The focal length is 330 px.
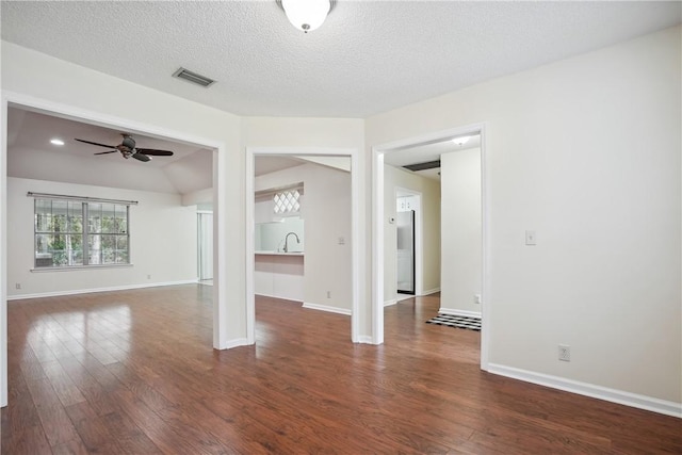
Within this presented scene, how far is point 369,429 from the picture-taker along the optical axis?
6.70ft

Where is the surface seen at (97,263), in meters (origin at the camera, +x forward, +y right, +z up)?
(7.92, -5.79, -0.86)

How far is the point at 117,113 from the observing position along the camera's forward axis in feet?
9.49

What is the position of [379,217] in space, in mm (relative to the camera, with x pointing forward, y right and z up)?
(3822, 446, 110)

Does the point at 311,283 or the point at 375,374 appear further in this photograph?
the point at 311,283

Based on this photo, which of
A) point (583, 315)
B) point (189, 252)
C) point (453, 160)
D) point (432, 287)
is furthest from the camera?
point (189, 252)

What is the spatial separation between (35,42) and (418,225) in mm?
6207

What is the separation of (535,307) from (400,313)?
9.19 ft

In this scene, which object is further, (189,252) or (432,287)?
(189,252)

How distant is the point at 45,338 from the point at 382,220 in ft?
14.2

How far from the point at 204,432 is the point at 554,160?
3.17 m

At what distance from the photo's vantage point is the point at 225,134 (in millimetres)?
3705

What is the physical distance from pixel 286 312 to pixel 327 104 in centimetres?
336

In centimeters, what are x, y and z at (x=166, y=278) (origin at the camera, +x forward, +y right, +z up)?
(900, -471, -138)

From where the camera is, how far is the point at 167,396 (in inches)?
98.3

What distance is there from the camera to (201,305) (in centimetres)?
614

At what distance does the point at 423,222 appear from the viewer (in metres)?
7.13

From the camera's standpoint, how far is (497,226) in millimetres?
2941

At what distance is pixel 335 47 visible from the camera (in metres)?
2.44

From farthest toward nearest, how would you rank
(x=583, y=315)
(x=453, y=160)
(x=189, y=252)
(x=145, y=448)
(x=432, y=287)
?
(x=189, y=252) → (x=432, y=287) → (x=453, y=160) → (x=583, y=315) → (x=145, y=448)

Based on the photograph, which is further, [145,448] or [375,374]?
[375,374]

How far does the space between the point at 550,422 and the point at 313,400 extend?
156 cm

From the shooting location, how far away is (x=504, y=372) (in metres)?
2.86
